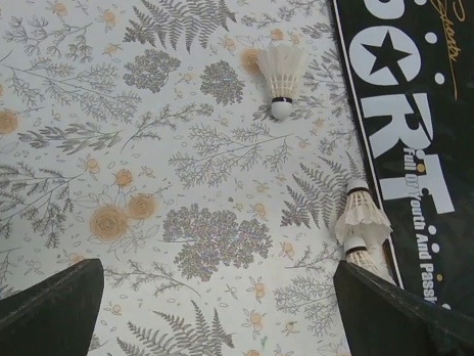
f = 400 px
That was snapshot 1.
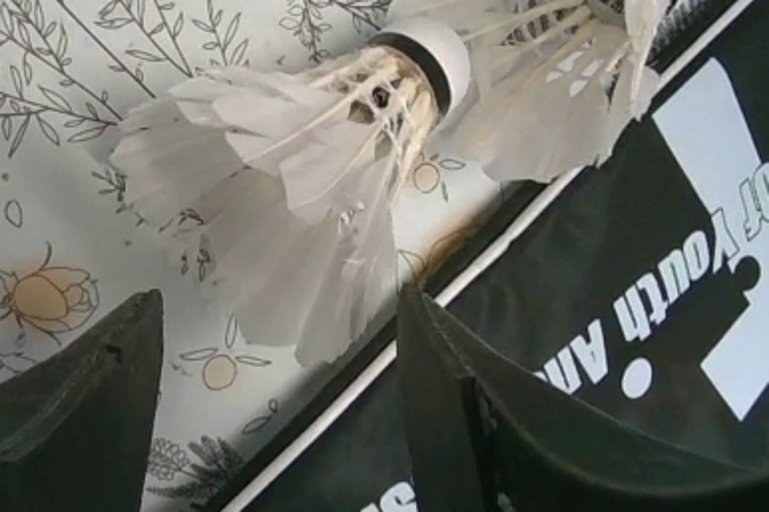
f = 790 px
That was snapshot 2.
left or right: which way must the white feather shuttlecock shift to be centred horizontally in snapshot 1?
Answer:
left
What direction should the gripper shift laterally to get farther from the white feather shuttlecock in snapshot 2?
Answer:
left
